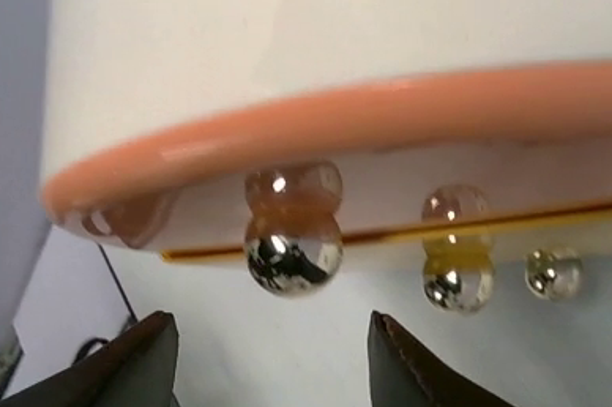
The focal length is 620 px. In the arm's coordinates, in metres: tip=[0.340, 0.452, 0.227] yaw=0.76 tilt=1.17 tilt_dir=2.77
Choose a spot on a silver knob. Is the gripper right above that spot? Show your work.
Silver knob: at (552, 268)
Where the gripper would land: (589, 327)
Gap right in the picture ≈ 0.010 m (measured parallel to the ground, though from here the point appears left of the landing spot)
Gap up in the picture ≈ 0.024 m
Picture right, in the arm's axes = (cos(yaw), sin(yaw)) = (cos(0.76), sin(0.76)) = (0.725, 0.689)
Picture up, in the arm's axes = (-sin(yaw), cos(yaw)) = (-0.689, 0.725)
Move = gap right × picture right + gap up × picture up = 0.010 × (0.725, 0.689) + 0.024 × (-0.689, 0.725) = (-0.009, 0.024) m
New position = tip + move = (0.340, 0.452) + (-0.009, 0.024) = (0.331, 0.476) m
Distance to move = √((-0.009)² + 0.024²) = 0.026 m
Lined up (within 0.02 m)? 0.026 ≥ 0.02, so no
